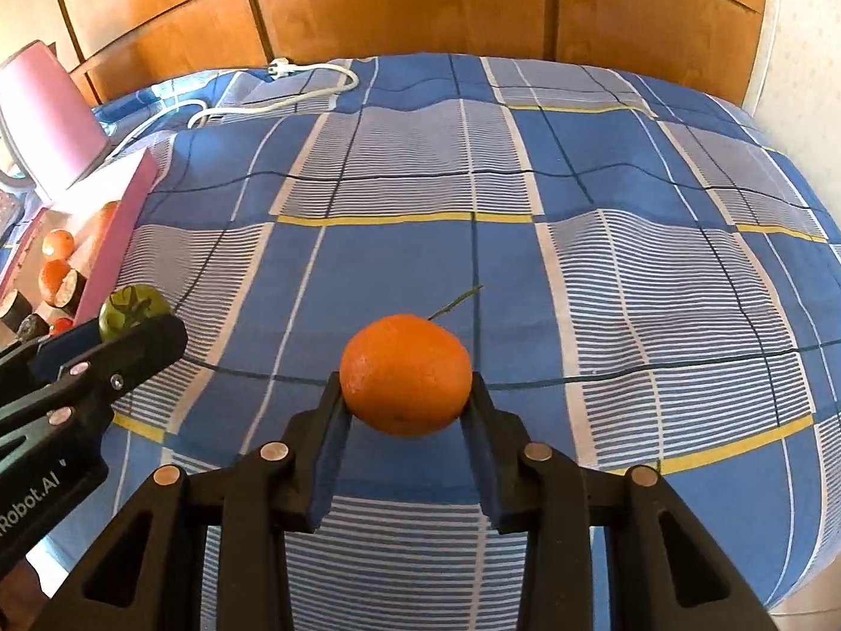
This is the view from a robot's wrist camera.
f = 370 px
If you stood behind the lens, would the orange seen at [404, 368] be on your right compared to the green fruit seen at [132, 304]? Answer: yes
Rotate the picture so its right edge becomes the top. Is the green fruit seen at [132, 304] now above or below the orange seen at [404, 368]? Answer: below
